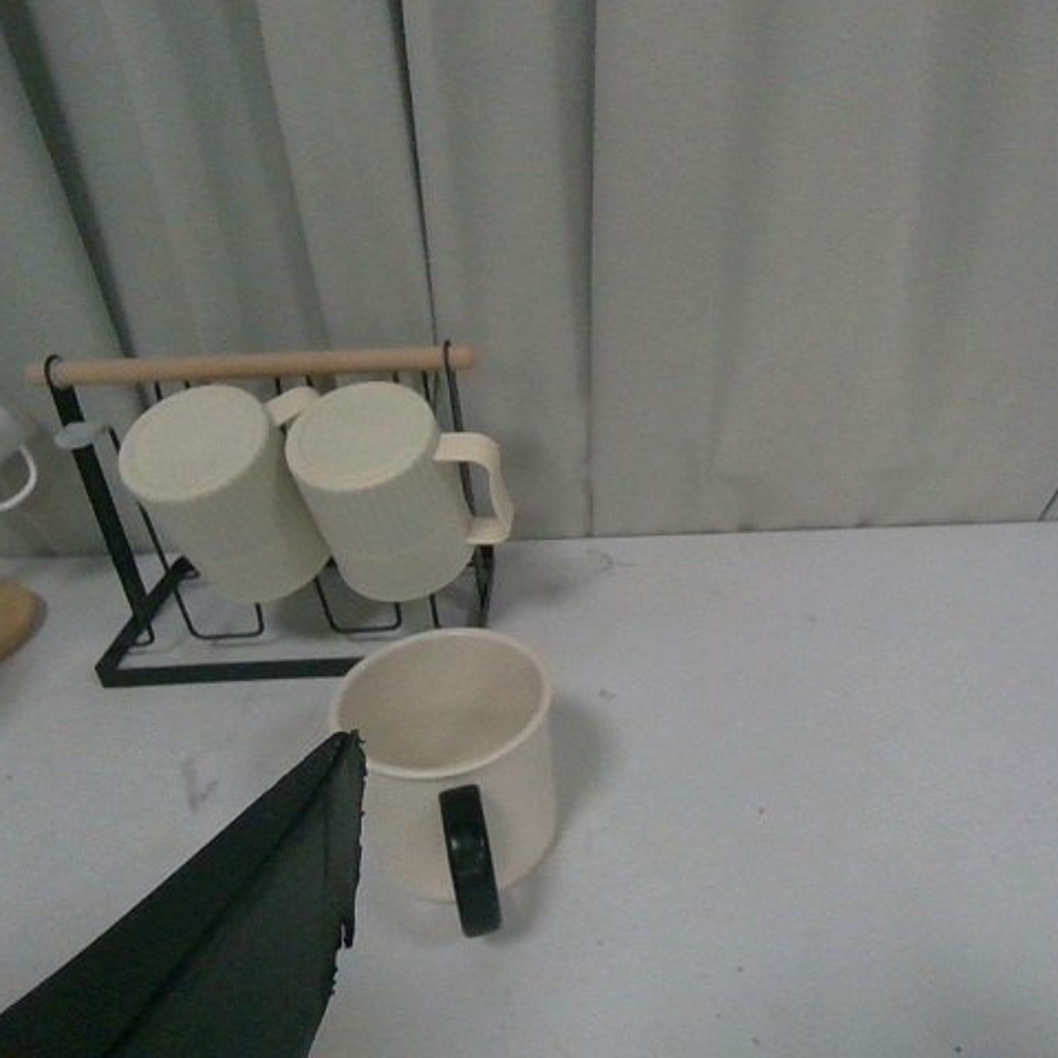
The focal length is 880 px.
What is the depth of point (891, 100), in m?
0.480
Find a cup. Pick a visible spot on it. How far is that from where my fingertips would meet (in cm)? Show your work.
Where the fingertips would meet: at (685, 736), depth ≈ 10.0 cm
Cup: at (446, 706), depth ≈ 43.5 cm
Ahead = object depth - fingertip depth = 43.5 - 10.0 = 33.5 cm
Right of the fingertips ≈ -9.2 cm
Down from the fingertips ≈ 6.0 cm
Distance = √(ahead² + right² + down²) = √(33.5² + (-9.2)² + 6.0²) = 35.3 cm
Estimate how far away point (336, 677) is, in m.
0.523
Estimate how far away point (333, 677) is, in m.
0.523
